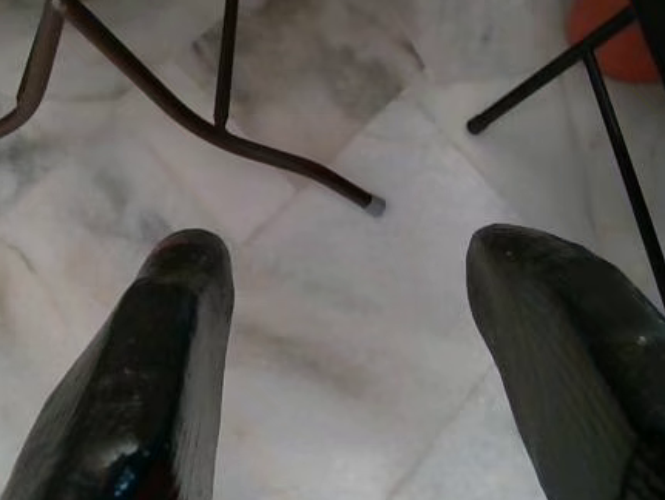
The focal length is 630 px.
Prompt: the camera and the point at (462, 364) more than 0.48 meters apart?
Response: Yep

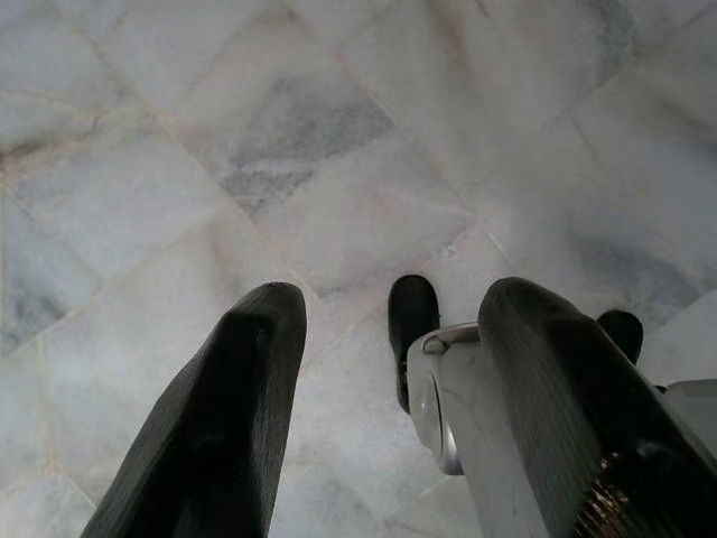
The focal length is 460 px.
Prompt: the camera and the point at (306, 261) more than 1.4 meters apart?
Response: Nope

